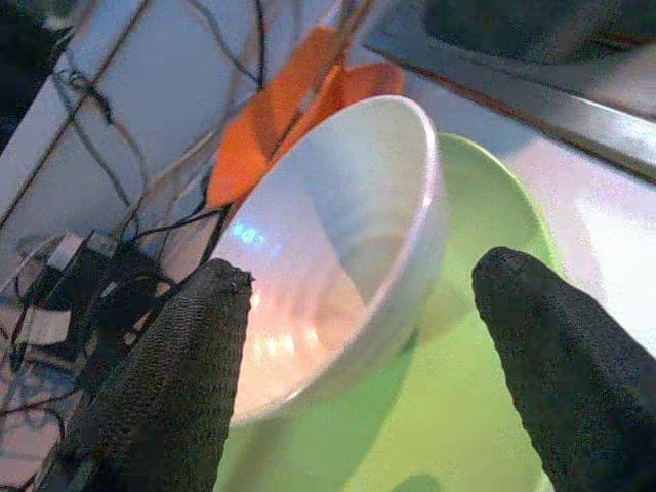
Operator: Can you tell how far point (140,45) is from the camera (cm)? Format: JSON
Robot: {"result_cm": 47.4}
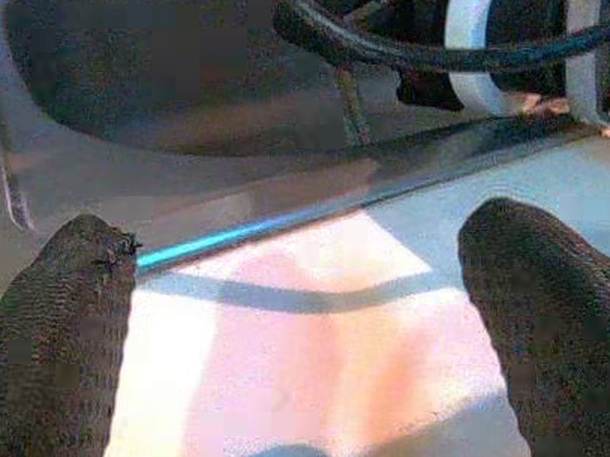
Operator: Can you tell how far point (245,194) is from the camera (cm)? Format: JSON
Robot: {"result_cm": 20.0}
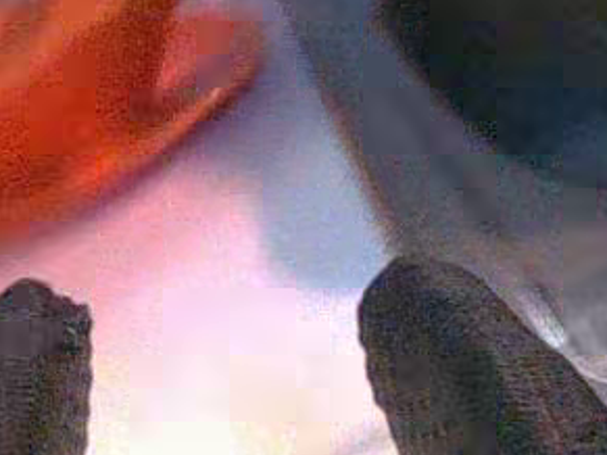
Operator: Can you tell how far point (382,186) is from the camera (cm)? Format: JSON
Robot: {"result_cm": 25.8}
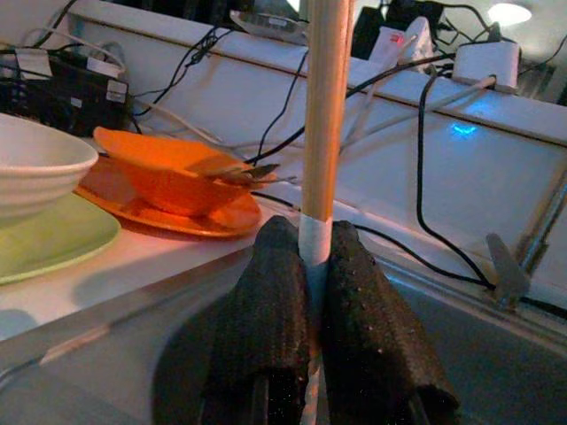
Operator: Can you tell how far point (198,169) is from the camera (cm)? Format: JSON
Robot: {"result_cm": 47.3}
